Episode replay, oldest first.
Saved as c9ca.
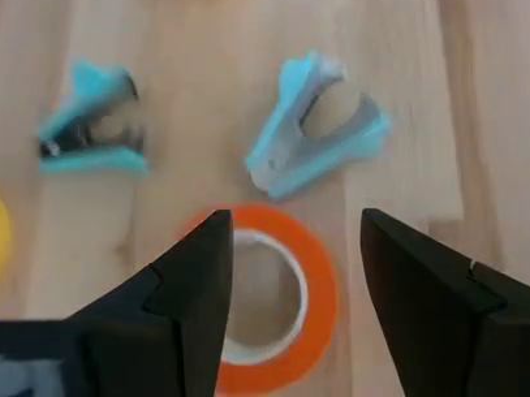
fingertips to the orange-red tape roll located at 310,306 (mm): 51
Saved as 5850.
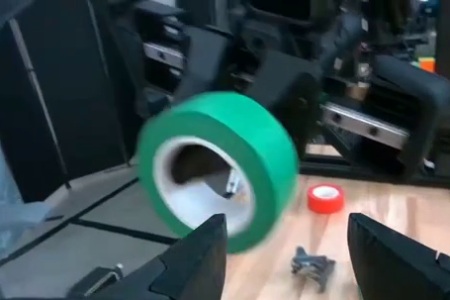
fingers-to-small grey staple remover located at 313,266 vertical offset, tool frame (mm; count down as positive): +186
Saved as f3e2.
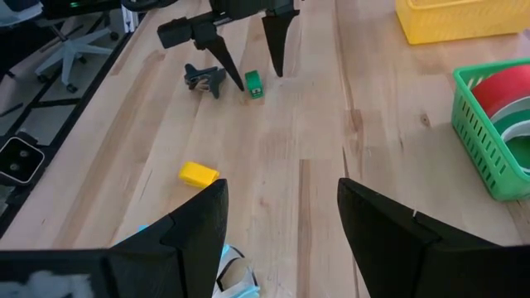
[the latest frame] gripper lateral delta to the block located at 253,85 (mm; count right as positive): -22
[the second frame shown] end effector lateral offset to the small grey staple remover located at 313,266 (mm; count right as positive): +49
